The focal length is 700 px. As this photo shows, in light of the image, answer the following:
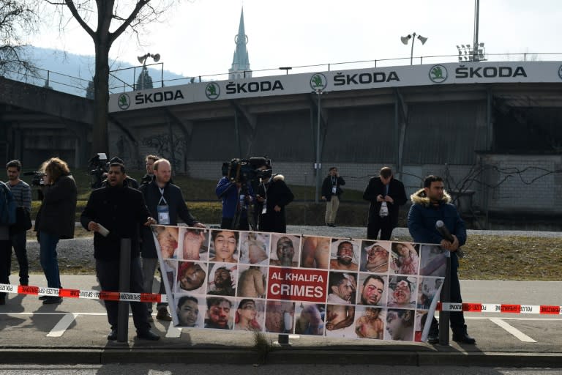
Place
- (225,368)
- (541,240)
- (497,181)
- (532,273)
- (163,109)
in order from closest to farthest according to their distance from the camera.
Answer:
(225,368)
(532,273)
(541,240)
(497,181)
(163,109)

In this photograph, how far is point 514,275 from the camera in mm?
13219

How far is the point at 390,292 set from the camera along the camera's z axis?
6.93 m

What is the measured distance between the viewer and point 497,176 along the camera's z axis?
2994 centimetres

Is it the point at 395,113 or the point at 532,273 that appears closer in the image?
the point at 532,273

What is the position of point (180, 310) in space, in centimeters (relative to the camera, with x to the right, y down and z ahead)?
(-101, 122, 704)

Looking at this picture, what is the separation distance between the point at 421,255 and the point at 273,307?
1548 millimetres

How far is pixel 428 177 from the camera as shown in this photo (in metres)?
7.55

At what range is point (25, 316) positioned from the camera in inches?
324

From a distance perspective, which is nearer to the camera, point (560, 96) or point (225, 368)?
point (225, 368)

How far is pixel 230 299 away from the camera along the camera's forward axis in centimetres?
697

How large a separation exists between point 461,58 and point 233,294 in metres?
25.7

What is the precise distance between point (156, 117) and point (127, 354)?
3354 cm

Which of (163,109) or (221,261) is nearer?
(221,261)

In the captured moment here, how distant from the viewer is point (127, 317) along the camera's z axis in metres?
7.05

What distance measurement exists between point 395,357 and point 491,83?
24.1 meters

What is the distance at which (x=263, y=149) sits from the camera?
36.5 meters

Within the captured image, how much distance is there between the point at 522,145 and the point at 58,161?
1022 inches

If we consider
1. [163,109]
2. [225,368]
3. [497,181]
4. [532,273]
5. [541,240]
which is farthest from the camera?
[163,109]

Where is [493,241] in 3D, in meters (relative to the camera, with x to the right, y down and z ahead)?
(4.94, 1.25, 16.36)

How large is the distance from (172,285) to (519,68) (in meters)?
24.5

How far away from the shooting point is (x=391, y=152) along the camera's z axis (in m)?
33.0

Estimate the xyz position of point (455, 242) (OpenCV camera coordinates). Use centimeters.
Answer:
(174, 54, 701)
